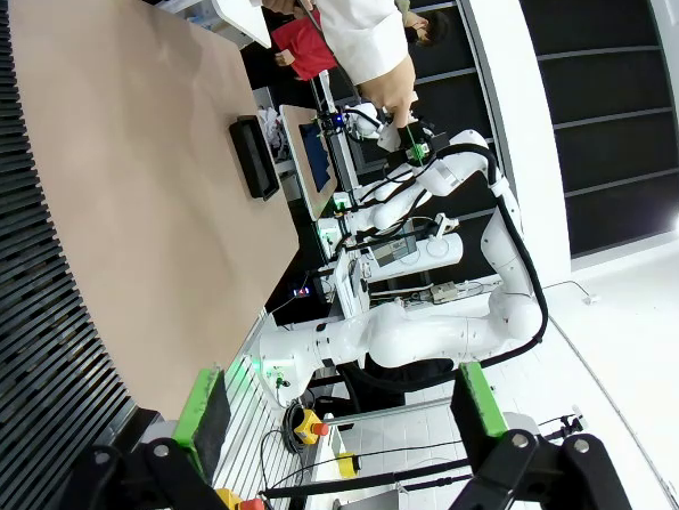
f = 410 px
With the point at (13, 92) set to zero depth, the point at (318, 286) sits at 8.5 ft.
Measured from the camera, the point at (444, 87) is 14.5 ft away.
The estimated depth of the point at (327, 442) from the camera is 4.1 ft.
The point at (483, 197) sits 15.9 ft from the camera.
Relative to the camera, the point at (605, 255) sits at a depth of 15.8 ft.
